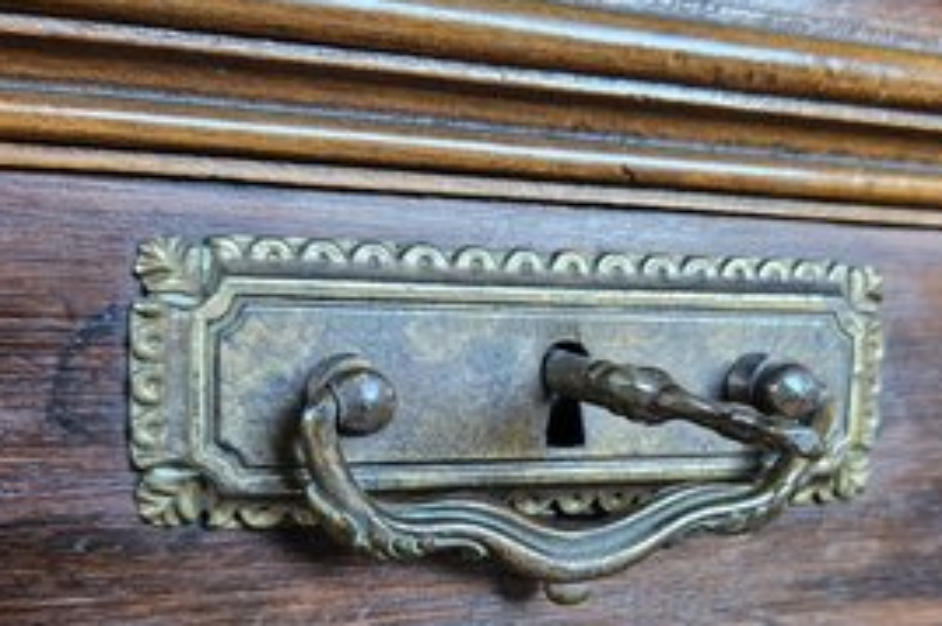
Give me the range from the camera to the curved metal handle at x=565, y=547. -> 32.9 cm
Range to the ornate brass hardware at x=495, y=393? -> 33.8 cm
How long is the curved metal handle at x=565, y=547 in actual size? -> 7.9 cm
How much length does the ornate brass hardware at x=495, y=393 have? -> 11.6 cm
